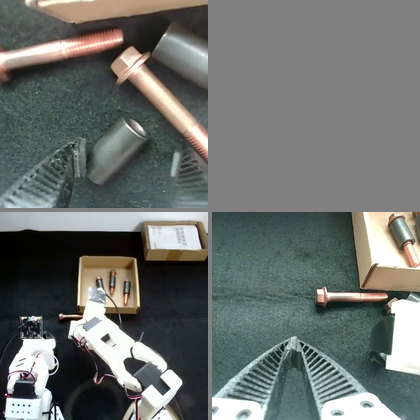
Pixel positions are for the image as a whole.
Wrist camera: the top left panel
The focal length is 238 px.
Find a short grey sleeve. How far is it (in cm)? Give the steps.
Location: (117, 150)
Edge pixels: (87, 176), (139, 124)
Apparent size = √((139 − 87)² + (176 − 124)²) = 74 px
Real size ≈ 4.0 cm
Depth = focal length × real size / apparent size = 238 × 4.0 / 74 = 12.9 cm
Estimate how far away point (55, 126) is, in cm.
14.8
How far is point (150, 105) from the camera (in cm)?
12.8
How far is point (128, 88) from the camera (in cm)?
13.0
